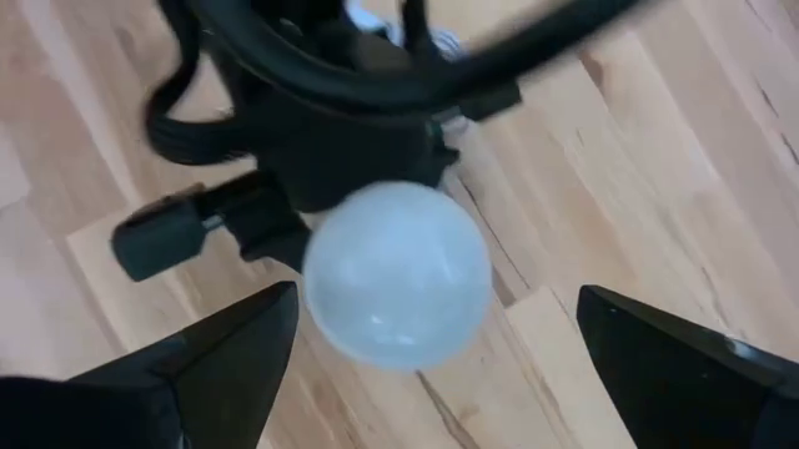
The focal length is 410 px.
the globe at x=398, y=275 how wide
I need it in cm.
5.6 cm.
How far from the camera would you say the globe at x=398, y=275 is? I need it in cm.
11.5 cm.
